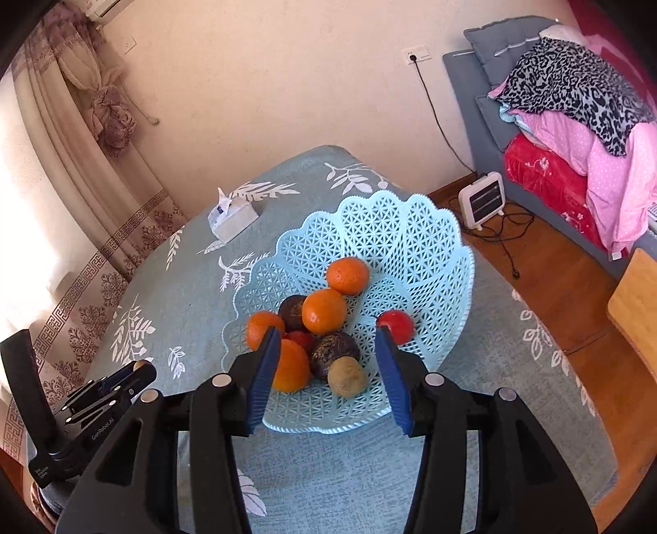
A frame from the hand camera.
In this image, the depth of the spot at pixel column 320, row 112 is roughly 42.2 in.
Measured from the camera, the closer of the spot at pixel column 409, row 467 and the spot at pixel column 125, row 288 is the spot at pixel column 409, row 467.
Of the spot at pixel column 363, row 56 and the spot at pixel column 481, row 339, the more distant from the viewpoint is the spot at pixel column 363, row 56.
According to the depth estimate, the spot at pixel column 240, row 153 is 43.9 in from the camera.
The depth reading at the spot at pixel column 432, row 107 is 43.7 in.
